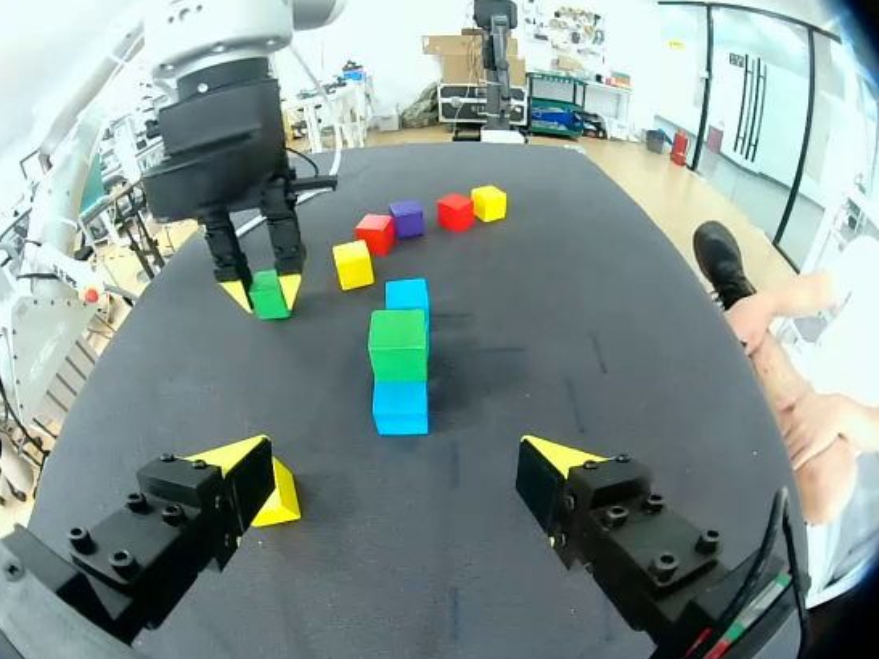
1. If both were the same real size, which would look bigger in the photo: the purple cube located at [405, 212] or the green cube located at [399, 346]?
the green cube
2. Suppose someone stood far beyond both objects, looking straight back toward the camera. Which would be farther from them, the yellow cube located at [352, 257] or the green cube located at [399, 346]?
the green cube
